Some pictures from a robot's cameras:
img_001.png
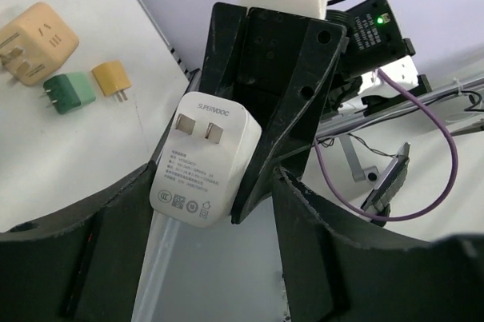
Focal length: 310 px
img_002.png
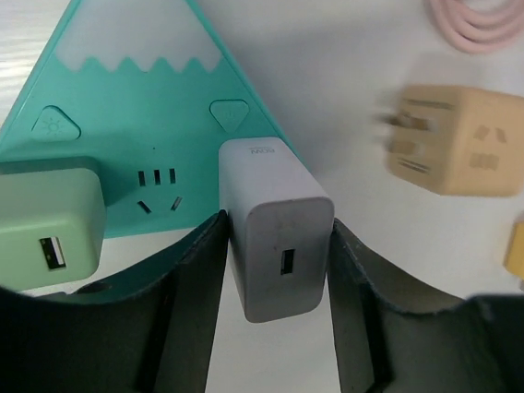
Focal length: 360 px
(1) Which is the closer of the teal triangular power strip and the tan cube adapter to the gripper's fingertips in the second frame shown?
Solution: the teal triangular power strip
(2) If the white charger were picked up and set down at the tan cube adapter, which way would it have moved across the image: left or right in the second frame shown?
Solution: right
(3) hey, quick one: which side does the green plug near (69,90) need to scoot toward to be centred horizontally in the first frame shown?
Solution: right
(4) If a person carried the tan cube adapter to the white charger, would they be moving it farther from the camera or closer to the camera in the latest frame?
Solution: closer
